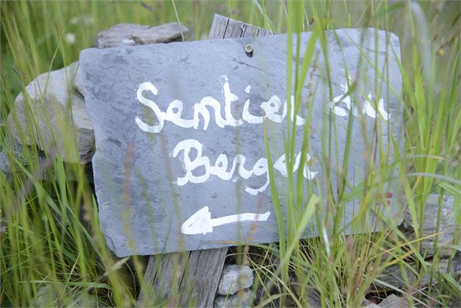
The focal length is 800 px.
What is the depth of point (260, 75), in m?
0.916
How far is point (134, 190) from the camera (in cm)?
88.8
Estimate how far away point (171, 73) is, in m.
0.901
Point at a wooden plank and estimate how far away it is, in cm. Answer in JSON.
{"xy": [234, 29], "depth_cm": 95.3}
